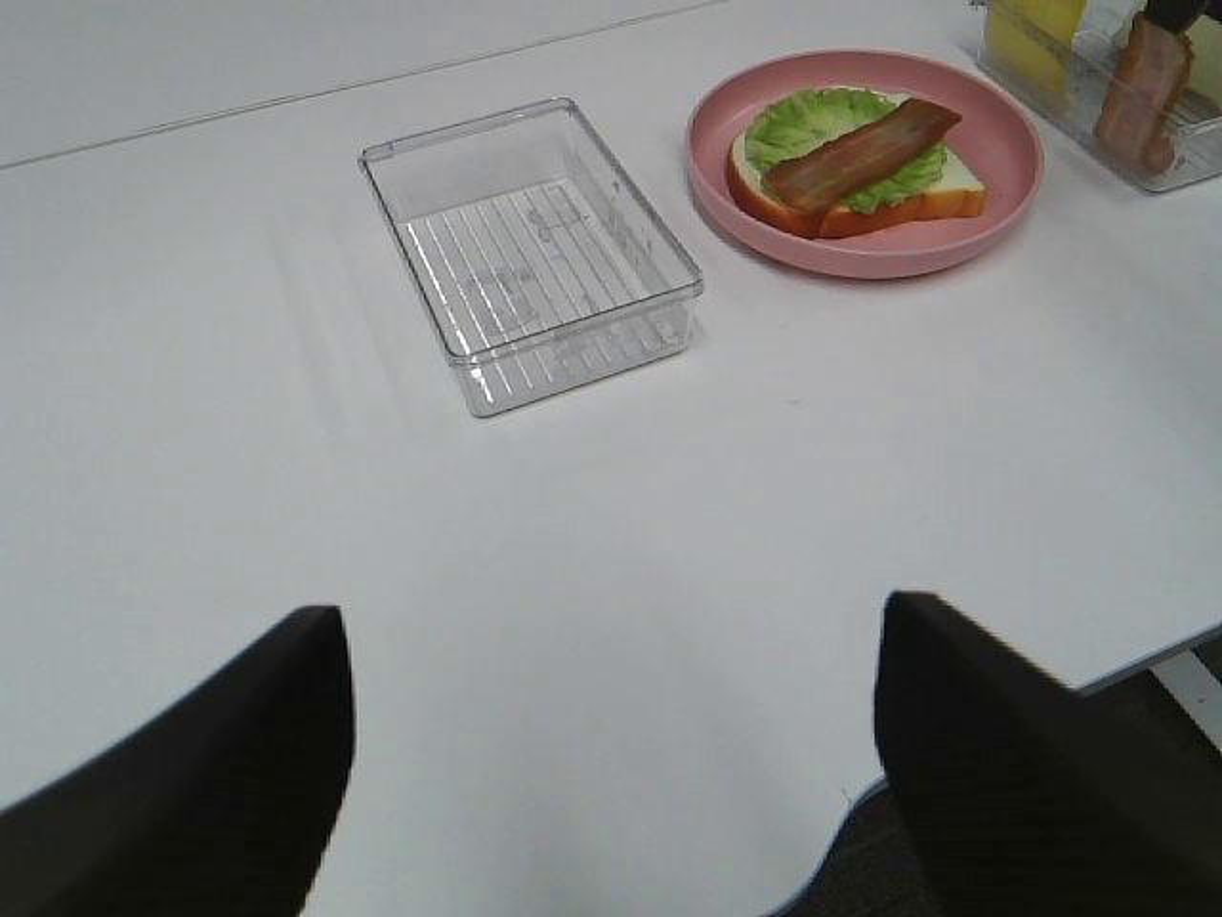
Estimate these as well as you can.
the bacon strip at column 812, row 182 camera distance: 0.54 m
3D distance between the bacon strip at column 812, row 182 and the lettuce at column 808, row 119: 0.07 m
the bacon strip at column 812, row 182 size along longest axis: 0.12 m
the lettuce distance from viewpoint: 0.59 m
